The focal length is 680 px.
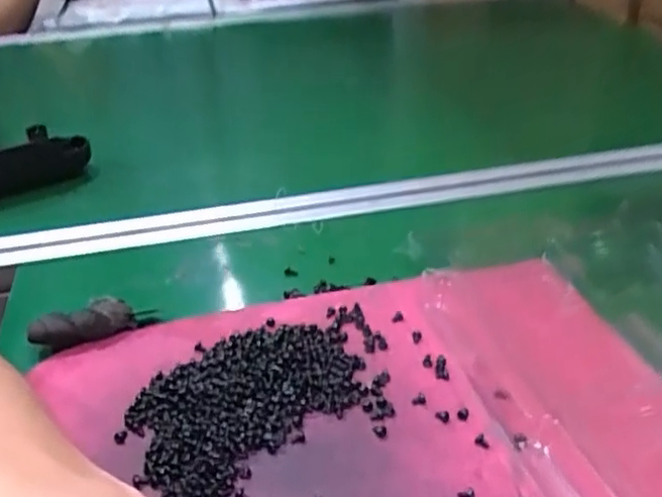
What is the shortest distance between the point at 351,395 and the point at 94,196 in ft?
1.031

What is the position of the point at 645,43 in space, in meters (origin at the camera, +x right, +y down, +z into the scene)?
(0.503, -0.328, 1.117)

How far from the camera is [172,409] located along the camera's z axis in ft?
1.010

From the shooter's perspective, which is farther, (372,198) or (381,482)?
(372,198)

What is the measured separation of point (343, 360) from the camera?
34.0 cm

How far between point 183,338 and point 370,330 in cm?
10.0

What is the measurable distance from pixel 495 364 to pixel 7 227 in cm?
37.0

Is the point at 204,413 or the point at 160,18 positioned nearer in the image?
the point at 204,413

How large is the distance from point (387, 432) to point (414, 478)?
27 mm

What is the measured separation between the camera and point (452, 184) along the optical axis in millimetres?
527

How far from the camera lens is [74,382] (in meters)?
0.332

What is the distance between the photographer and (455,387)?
326mm

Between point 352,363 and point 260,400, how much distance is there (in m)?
0.052

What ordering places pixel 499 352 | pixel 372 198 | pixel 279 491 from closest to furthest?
pixel 279 491, pixel 499 352, pixel 372 198

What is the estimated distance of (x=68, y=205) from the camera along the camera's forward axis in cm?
52.4

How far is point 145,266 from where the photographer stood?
0.432m

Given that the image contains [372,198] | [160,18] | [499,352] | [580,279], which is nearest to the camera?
[499,352]

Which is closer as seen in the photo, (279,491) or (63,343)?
(279,491)

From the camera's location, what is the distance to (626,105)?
3.895 ft

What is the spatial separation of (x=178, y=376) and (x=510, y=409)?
0.157 metres

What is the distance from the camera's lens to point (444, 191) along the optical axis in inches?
20.36

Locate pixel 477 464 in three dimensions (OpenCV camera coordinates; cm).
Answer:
(6.1, 9.0, 28.9)

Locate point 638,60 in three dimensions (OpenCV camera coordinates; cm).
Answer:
(49.8, -30.6, 113.2)
